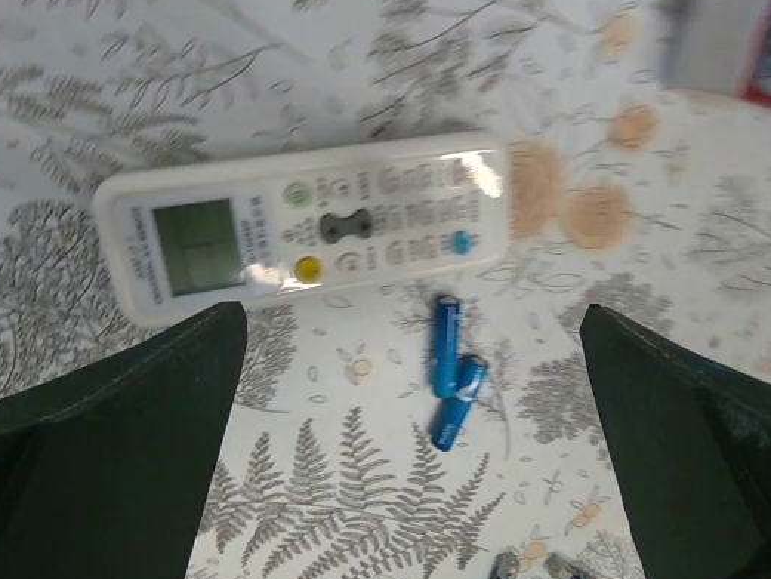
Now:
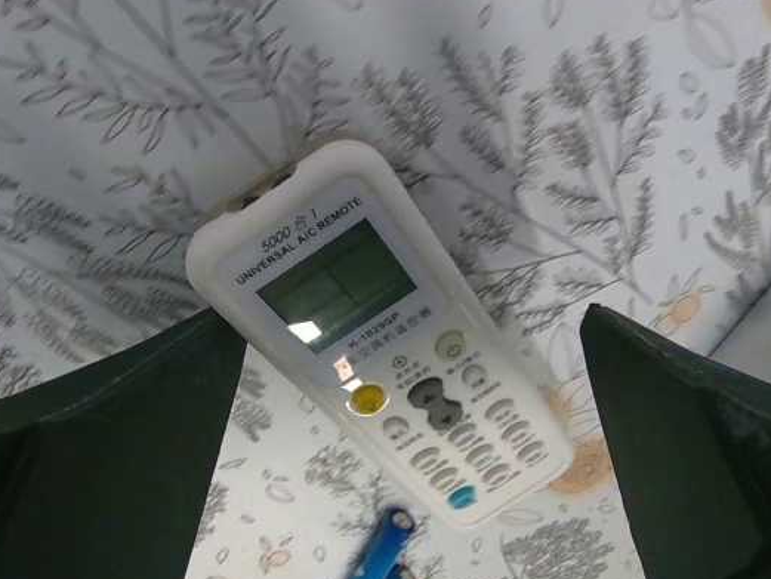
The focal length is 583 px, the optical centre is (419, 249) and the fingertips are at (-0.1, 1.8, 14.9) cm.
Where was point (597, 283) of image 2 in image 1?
[520, 28]
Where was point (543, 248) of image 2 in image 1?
[461, 7]
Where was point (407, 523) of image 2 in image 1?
[453, 300]
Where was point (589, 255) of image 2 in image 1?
[503, 2]
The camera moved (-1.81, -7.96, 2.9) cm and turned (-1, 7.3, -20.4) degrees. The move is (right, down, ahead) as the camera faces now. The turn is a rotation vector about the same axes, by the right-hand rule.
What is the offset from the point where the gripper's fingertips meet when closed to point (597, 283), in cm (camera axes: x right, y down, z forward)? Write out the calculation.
Match in image 1: (520, 28)
Lens distortion: small
Without the rotation = (520, 28) rotated by (1, -7.3, 20.4) degrees = (518, 57)
Disparity in y = 57 - 283 = -226 px
Pixels from centre = 57 - 249 = -192 px
Depth = (focal length × move down - pixels from centre × move ahead) / disparity = (583 × (-7.96) - (-192) × 2.9) / (-226) = (-4640.68 - (-556.8)) / (-226) = -4083.88 / (-226) = 18.1 cm
Right of the camera = (x - centre x) × depth / focal length = (597 - 419) × 18.1 / 583 = 5.5 cm
Down from the camera = (y - centre y) × depth / focal length = (283 - 249) × 18.1 / 583 = 1.1 cm
From the fingertips = (right, down, depth) - fingertips = (5.5, 1.1, 18.1) - (-0.1, 1.8, 14.9) = (5.6, -0.7, 3.2) cm
Between the fingers? no
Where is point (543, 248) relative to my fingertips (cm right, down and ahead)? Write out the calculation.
Match in image 1: (461, 7)
Lens distortion: small
Without the rotation = (461, 7) rotated by (1, -7.3, 20.4) degrees = (472, 15)
Disparity in y = 15 - 248 = -233 px
Pixels from centre = 15 - 249 = -234 px
Depth = (focal length × move down - pixels from centre × move ahead) / disparity = (583 × (-7.96) - (-234) × 2.9) / (-233) = (-4640.68 - (-678.6)) / (-233) = -3962.08 / (-233) = 17.0 cm
Right of the camera = (x - centre x) × depth / focal length = (543 - 419) × 17.0 / 583 = 3.6 cm
Down from the camera = (y - centre y) × depth / focal length = (248 - 249) × 17.0 / 583 = 0.0 cm
From the fingertips = (right, down, depth) - fingertips = (3.6, 0.0, 17.0) - (-0.1, 1.8, 14.9) = (3.7, -1.8, 2.1) cm
Between the fingers? no
